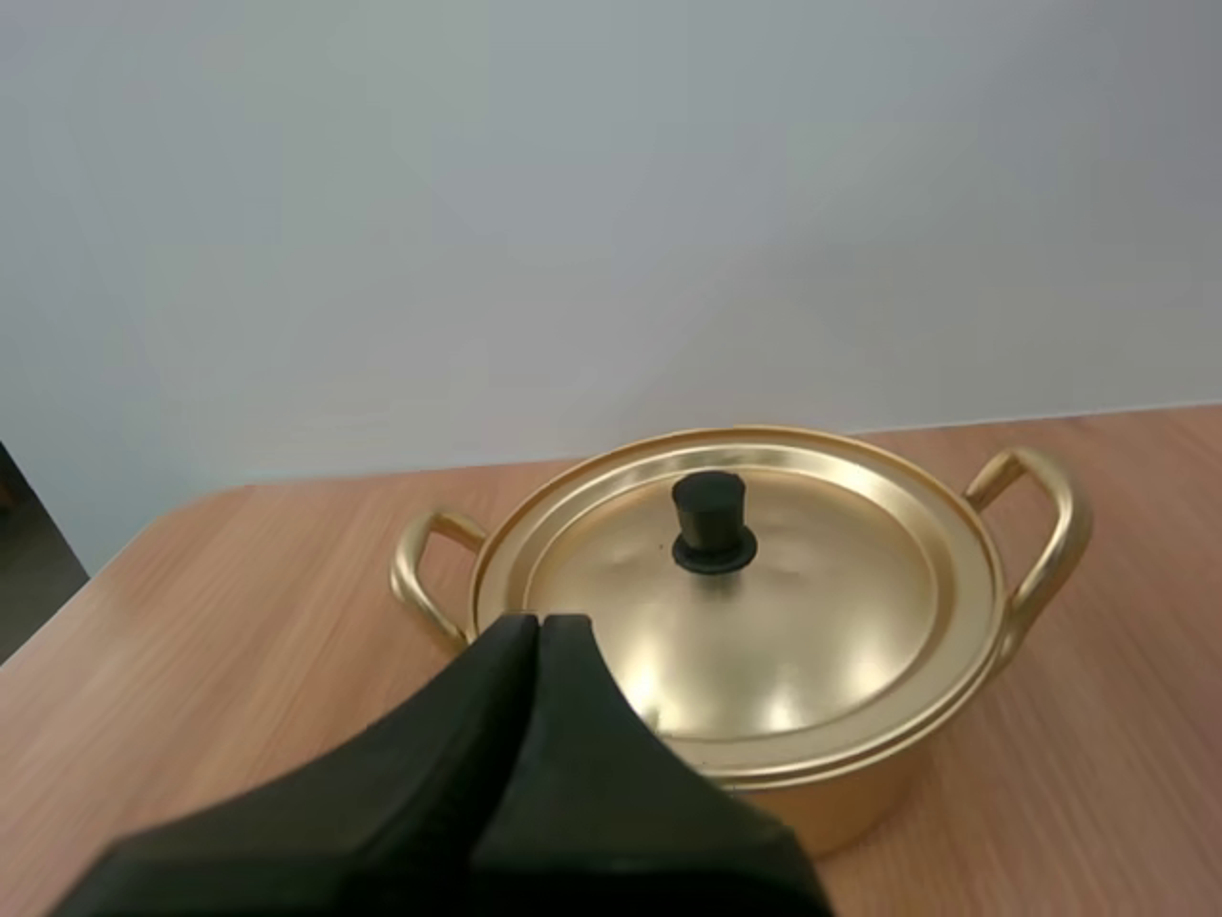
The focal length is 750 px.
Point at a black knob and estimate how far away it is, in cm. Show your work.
Location: (713, 518)
Endpoints: (715, 470), (715, 574)
Apparent span = 574 - 470 = 104 px
True span ≈ 3.2 cm
Depth = focal length × true span / apparent span = 750 × 3.2 / 104 = 23.1 cm
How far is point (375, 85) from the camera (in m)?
0.343
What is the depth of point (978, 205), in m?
0.364
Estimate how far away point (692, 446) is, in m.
0.296
